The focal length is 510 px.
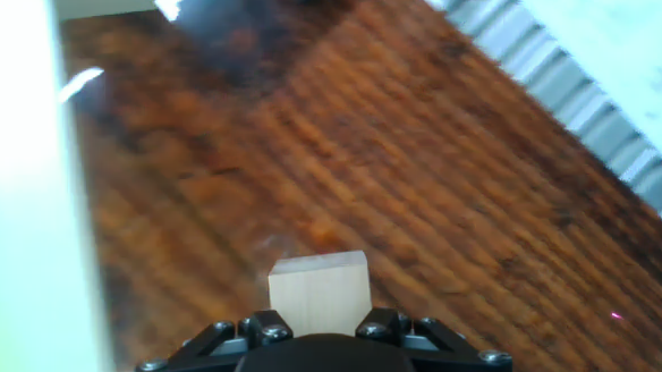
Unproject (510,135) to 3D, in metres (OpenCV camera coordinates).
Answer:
(0.193, -0.054, 0.550)

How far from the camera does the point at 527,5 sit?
1.765 ft

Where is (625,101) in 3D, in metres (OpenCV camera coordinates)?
(0.312, -0.090, 0.541)

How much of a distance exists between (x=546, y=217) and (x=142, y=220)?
44.6 cm

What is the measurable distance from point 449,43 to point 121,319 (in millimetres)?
476

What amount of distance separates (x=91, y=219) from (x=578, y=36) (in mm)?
566

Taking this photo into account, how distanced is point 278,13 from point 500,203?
0.317 meters

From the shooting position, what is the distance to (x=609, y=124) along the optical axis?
54.4 cm

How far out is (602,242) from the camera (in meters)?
0.555

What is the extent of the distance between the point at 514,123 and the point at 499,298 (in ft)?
0.632

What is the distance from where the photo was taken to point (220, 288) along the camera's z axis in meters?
0.581

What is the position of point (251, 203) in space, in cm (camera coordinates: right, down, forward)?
(-8.9, 1.9, 57.0)

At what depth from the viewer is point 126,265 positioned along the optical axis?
583mm

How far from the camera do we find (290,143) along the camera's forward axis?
1.845ft

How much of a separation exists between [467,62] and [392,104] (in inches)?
3.58

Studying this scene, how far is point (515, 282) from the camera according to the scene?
1.849 ft

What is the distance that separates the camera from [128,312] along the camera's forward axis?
589mm

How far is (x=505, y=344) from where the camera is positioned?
0.570m
